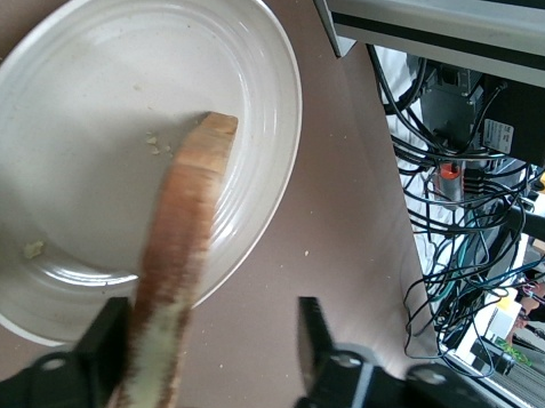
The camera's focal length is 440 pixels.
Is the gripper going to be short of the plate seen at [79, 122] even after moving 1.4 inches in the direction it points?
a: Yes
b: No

a: Yes

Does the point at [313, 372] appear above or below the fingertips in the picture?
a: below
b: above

a: below

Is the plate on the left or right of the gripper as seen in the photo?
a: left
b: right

a: left

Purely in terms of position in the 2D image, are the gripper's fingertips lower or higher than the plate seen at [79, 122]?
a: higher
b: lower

b: lower

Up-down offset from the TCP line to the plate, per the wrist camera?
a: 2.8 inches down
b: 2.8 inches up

b: 2.8 inches up

